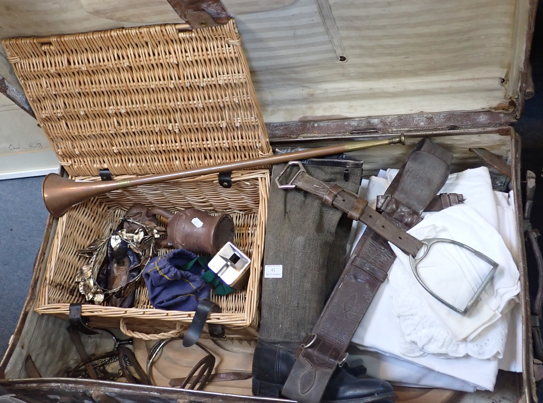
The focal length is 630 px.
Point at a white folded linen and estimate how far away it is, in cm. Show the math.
Location: (384, 315)
Edge pixels: (422, 384), (472, 170)
Apparent size = sqrt((472 - 422)^2 + (384 - 170)^2) = 220 px
Real size ≈ 36.0 cm
Depth = focal length * real size / apparent size = 630 * 36.0 / 220 = 103.1 cm
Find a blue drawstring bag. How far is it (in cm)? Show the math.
Location: (176, 281)
Edge pixels: (145, 266), (208, 297)
Apparent size = sqrt((208 - 145)^2 + (297 - 266)^2) = 70 px
Real size ≈ 12.8 cm
Depth = focal length * real size / apparent size = 630 * 12.8 / 70 = 115.2 cm
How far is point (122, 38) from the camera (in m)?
1.030
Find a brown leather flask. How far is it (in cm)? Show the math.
Location: (196, 230)
Edge pixels: (150, 212), (233, 236)
Apparent size = sqrt((233 - 150)^2 + (236 - 212)^2) = 86 px
Real size ≈ 16.0 cm
Depth = focal length * real size / apparent size = 630 * 16.0 / 86 = 117.2 cm
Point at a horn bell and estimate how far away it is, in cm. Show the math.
Location: (70, 192)
Edge pixels: (43, 196), (118, 184)
Apparent size = sqrt((118 - 43)^2 + (196 - 184)^2) = 76 px
Real size ≈ 13.9 cm
Depth = focal length * real size / apparent size = 630 * 13.9 / 76 = 115.2 cm
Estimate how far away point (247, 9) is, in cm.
97.9
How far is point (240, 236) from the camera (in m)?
1.251
